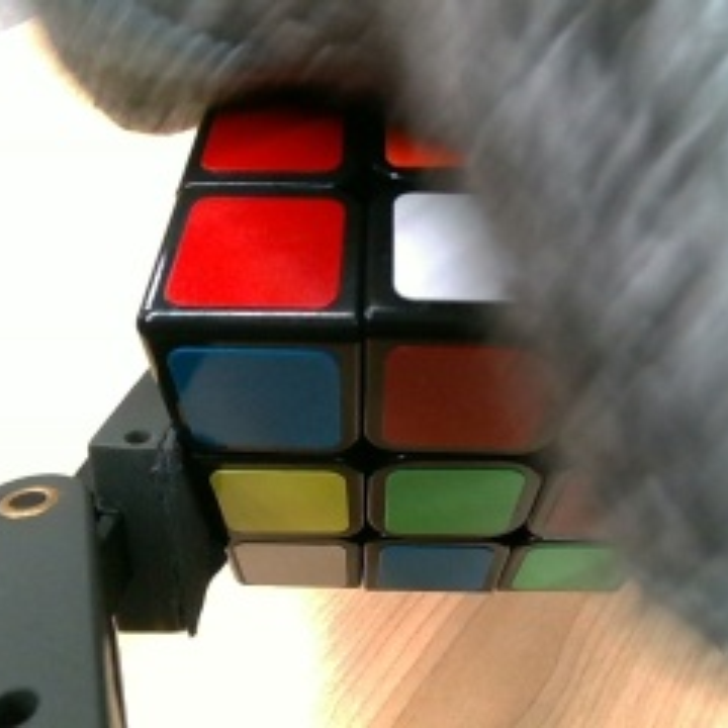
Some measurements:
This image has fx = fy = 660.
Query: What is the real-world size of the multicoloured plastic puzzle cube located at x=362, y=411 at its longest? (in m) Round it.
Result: Approx. 0.08 metres
